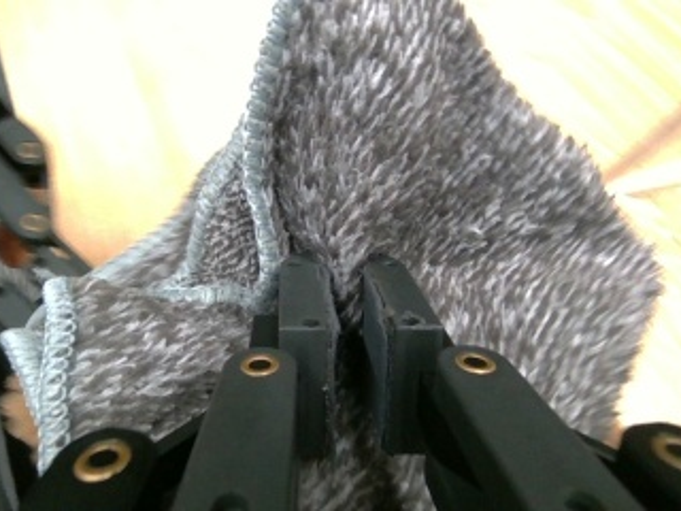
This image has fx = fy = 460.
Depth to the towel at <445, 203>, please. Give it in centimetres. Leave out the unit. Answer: 12.3
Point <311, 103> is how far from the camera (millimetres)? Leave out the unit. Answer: 100
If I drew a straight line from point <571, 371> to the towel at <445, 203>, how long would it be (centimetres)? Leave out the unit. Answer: 5.7
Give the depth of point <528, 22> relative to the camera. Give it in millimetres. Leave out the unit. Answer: 362
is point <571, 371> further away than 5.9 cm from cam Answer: Yes.
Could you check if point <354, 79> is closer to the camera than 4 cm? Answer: No.
